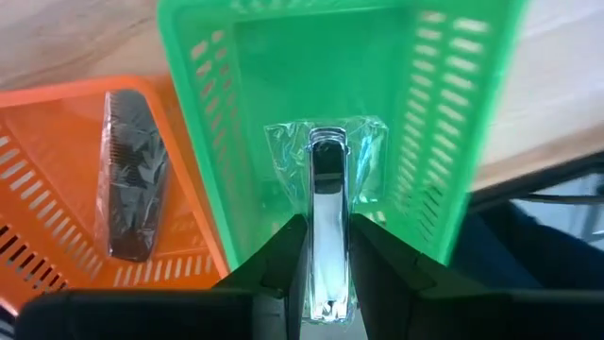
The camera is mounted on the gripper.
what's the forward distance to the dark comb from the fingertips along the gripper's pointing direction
~6.6 centimetres
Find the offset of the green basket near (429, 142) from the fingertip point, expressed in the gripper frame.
5.2 centimetres to the right / 1.8 centimetres up / 5.0 centimetres forward
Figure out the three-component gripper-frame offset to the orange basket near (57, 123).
13.8 centimetres to the left / 2.6 centimetres up / 5.8 centimetres forward
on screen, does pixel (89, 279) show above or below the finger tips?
below
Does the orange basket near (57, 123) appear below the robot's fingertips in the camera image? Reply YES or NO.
NO
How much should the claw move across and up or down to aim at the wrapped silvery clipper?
0.2 centimetres to the left / 1.3 centimetres up
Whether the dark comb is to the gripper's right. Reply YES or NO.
NO
